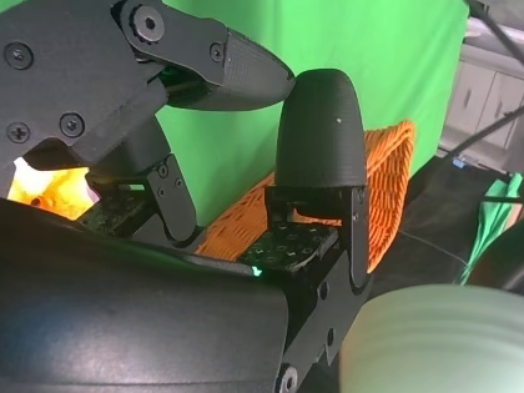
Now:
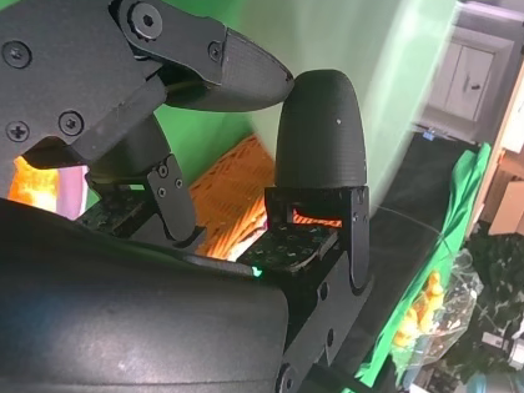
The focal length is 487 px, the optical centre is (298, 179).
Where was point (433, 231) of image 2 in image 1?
[459, 261]
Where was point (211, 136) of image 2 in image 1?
[244, 167]
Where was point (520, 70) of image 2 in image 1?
out of view
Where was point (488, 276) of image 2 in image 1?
hidden
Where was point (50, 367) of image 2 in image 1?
on the gripper
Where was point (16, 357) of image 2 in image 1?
on the gripper
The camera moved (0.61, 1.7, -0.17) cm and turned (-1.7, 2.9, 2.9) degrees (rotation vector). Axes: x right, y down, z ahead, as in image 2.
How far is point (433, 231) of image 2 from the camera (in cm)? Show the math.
In image 1: (459, 261)
Lens distortion: small
Without the rotation = (459, 261) rotated by (1.7, -2.9, -2.9) degrees = (435, 238)
Disparity in y = 238 - 231 = 7 px, too small to triangulate
Depth ≈ 118.5 cm
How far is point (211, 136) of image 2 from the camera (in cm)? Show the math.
In image 1: (244, 167)
Lens distortion: small
Without the rotation = (244, 167) rotated by (1.7, -2.9, -2.9) degrees = (218, 156)
Disparity in y = 156 - 136 = 20 px
Pixels from centre = 156 - 179 = -23 px
Depth = (focal length × move down - pixels from centre × move ahead) / disparity = (487 × 1.7 - (-23) × (-0.17)) / 20 = (827.9 - 3.91) / 20 = 823.99 / 20 = 41.2 cm
